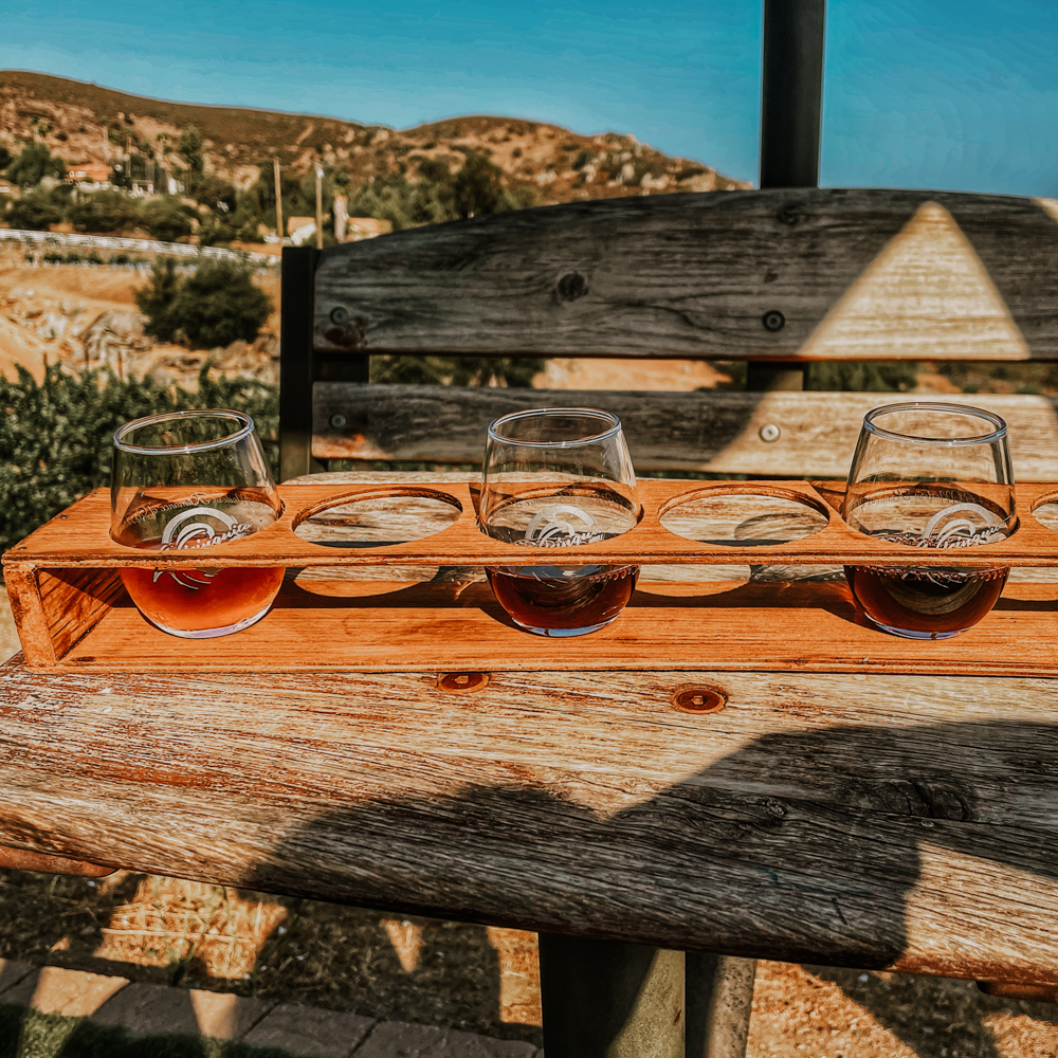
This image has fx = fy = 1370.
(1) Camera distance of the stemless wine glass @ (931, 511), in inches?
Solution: The depth is 21.8 inches.
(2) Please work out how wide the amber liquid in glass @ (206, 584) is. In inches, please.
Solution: Somewhere near 2.5 inches.
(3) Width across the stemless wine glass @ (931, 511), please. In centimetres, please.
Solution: Just about 6.9 centimetres.
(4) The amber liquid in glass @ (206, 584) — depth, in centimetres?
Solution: Maybe 54.6 centimetres.
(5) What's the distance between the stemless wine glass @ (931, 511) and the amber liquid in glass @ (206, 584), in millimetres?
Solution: ~292 millimetres
